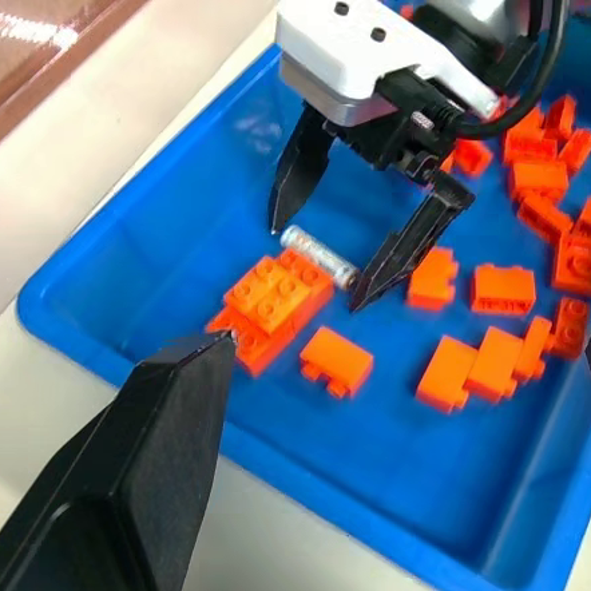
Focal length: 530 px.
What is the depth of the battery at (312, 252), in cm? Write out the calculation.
True size ≈ 4.5 cm
Edge pixels: (283, 231), (352, 280)
Size in the image = sqrt((352 - 283)^2 + (280 - 231)^2) = 85 px
Distance from the camera = focal length * true size / size in the image = 530 * 4.5 / 85 = 28.1 cm
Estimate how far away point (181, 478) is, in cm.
7.3
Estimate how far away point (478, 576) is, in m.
0.16
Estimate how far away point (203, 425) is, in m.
0.08
